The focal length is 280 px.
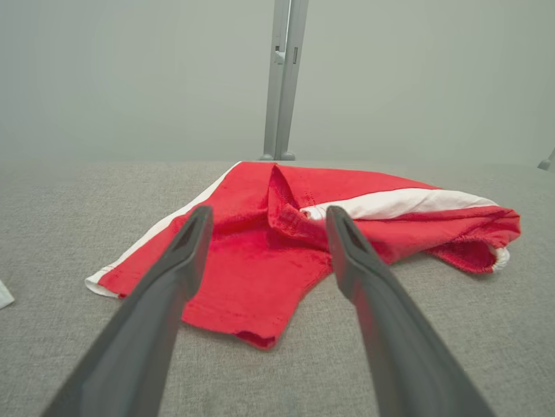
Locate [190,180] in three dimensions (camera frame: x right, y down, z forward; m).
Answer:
(-0.111, -0.036, 0.353)

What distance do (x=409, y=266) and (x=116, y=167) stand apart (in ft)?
1.23

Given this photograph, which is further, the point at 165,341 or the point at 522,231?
the point at 522,231

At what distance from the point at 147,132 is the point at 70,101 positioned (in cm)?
17.3

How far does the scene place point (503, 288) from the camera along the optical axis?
253 millimetres

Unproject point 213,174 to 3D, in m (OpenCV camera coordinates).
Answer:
(-0.087, -0.047, 0.378)

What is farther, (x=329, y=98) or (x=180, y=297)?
(x=329, y=98)

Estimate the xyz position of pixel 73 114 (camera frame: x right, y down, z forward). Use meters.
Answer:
(-0.461, -0.212, 0.593)

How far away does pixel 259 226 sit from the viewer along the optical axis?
10.15 inches

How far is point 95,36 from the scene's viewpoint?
521mm

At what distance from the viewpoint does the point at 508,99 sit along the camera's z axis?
0.82 m

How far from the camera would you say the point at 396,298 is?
70 millimetres

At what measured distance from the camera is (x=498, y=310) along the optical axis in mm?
234

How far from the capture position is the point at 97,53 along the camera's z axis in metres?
0.54

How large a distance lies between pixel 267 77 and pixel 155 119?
281 mm

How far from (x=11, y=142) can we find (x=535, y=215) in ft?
3.25

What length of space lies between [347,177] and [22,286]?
0.29 metres

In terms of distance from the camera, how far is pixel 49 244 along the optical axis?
0.767 feet

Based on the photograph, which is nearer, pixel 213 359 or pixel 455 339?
pixel 213 359

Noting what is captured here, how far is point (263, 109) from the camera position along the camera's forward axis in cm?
68.6

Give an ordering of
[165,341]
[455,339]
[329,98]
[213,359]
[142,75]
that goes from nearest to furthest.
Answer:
1. [165,341]
2. [213,359]
3. [455,339]
4. [142,75]
5. [329,98]

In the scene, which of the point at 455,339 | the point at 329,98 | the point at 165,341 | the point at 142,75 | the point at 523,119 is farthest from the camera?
the point at 523,119

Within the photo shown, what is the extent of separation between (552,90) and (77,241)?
4.000 feet
